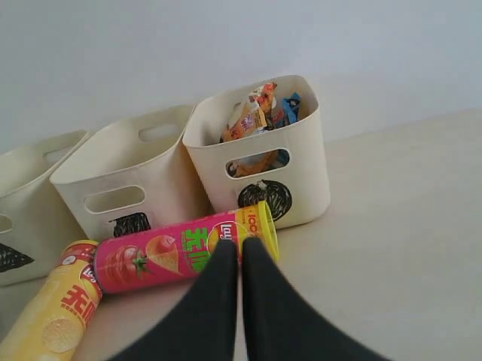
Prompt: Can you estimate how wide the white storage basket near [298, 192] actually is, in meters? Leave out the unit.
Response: 0.157

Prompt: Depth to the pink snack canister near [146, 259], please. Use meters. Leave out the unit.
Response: 0.423

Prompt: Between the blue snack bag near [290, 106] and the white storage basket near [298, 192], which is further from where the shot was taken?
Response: blue snack bag

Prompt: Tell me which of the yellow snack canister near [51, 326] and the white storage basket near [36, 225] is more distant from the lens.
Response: white storage basket

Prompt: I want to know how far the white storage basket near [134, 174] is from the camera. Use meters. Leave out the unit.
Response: 0.442

